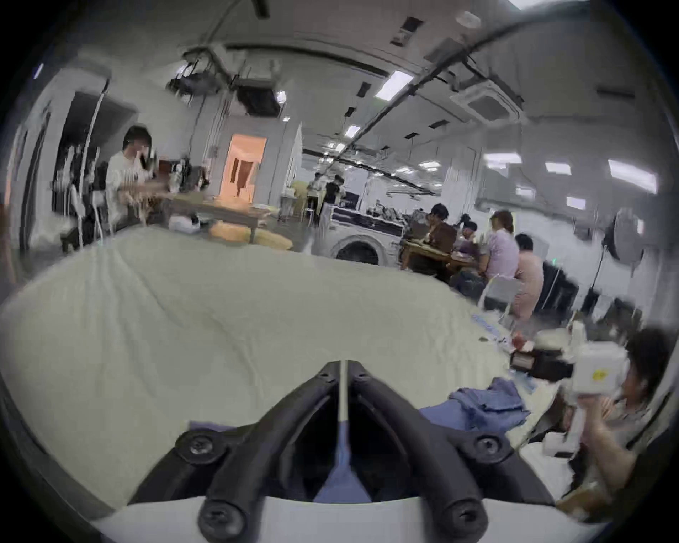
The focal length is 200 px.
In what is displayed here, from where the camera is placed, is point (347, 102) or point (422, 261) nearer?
point (422, 261)

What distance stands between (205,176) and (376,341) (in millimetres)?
3877

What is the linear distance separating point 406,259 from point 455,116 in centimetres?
697.9

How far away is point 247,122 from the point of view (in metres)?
4.531

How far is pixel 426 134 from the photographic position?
23.052ft

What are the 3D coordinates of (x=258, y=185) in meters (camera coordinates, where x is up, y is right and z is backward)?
(2.564, -2.419, -5.411)

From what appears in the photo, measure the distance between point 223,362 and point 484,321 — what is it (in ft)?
3.500

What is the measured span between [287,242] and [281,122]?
5.202m

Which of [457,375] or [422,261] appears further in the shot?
[422,261]

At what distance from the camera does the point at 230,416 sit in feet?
0.695

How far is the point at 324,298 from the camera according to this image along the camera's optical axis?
64.7 cm

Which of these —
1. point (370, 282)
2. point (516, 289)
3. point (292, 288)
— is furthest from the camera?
point (516, 289)

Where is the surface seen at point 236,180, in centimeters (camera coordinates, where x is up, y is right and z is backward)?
(273.7, -310.3, -521.9)

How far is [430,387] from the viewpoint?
0.375 metres

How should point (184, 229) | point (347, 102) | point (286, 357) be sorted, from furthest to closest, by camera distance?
1. point (347, 102)
2. point (184, 229)
3. point (286, 357)

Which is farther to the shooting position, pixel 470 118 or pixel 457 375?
pixel 470 118

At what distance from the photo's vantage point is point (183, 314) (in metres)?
0.358

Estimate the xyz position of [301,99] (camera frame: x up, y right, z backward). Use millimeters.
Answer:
(6531, -1454, -5787)

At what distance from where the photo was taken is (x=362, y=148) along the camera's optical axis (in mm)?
7445

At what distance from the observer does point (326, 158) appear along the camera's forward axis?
722.5cm

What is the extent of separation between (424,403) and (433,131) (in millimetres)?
9548

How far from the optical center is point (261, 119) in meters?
4.598

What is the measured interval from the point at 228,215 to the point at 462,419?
4.288 ft
